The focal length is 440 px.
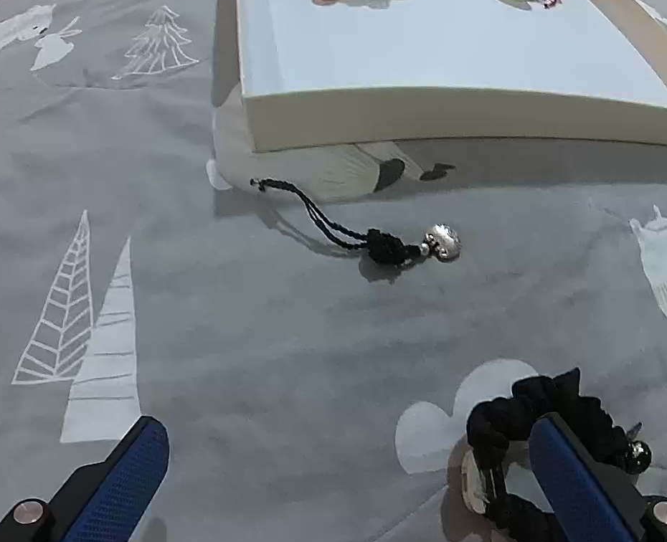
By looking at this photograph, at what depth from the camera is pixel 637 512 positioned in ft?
0.20

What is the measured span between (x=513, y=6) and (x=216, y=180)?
0.882 feet

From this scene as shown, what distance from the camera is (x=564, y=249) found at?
17.7 cm

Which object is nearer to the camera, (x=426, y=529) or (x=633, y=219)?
(x=426, y=529)

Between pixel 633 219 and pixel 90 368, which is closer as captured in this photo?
pixel 90 368

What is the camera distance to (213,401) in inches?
5.65

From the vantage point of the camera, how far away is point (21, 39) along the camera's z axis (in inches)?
9.99

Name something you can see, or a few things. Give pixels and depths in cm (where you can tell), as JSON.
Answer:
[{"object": "black ruffled fabric scrunchie", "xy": [519, 457]}, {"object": "grey printed bed cover", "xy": [274, 340], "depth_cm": 15.4}]

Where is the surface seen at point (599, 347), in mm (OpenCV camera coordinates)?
(109, 30, 157)

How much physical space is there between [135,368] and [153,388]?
0.01 metres

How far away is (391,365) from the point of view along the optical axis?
0.15 metres

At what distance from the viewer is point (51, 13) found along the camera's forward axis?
269 mm

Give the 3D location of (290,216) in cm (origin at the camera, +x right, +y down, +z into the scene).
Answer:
(-1.7, -2.2, 17.8)

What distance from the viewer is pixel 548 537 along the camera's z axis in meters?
0.12

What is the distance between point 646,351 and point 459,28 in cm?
22.4

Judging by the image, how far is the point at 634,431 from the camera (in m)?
0.14

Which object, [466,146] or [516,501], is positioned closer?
[516,501]

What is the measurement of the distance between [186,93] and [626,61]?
0.32 meters
